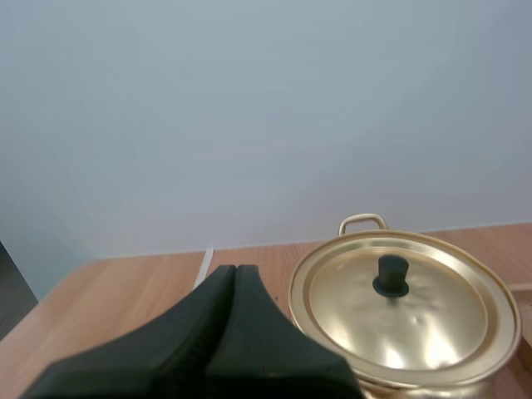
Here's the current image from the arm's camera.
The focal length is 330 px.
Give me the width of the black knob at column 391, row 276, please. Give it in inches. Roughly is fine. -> 1
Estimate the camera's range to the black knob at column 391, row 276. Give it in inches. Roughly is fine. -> 10
